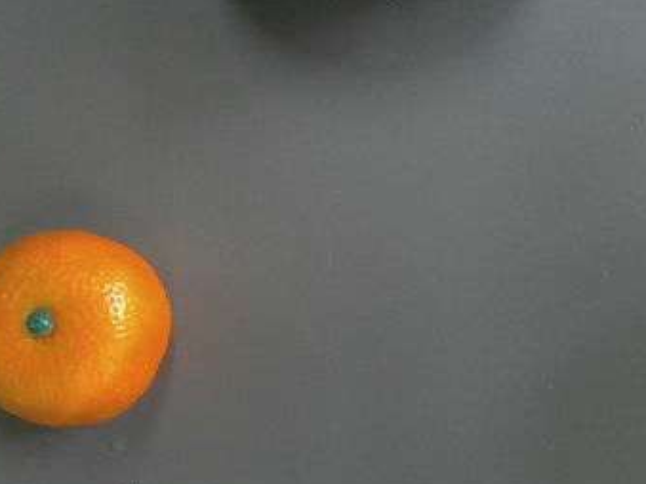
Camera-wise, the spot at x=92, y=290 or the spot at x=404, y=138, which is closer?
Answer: The spot at x=92, y=290.
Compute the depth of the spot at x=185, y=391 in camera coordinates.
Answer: 35.6cm.
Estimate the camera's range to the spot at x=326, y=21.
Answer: 36.7cm.
